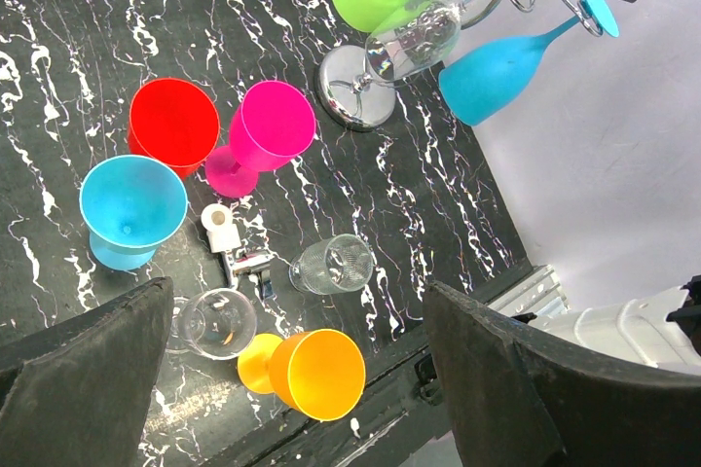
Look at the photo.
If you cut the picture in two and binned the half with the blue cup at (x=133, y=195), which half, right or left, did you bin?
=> Left
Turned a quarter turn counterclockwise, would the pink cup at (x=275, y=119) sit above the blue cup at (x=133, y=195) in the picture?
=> Yes
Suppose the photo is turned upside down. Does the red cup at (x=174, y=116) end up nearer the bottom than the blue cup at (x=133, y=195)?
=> Yes
